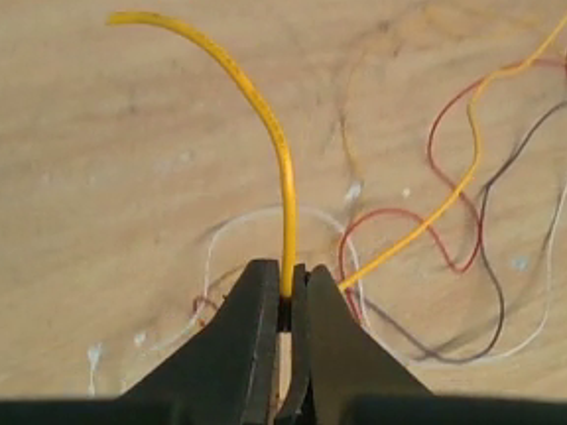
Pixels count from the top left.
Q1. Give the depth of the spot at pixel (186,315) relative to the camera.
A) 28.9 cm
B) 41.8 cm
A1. B

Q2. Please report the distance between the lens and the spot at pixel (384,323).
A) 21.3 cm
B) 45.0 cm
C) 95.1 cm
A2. B

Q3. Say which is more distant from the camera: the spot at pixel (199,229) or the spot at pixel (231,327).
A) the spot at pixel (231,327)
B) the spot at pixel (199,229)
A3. B

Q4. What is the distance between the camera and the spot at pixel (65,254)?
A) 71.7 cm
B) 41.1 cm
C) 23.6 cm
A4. B

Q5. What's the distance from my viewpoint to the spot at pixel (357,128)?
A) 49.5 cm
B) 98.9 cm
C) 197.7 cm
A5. A

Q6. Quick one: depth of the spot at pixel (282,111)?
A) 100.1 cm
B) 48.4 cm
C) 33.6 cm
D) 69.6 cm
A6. B

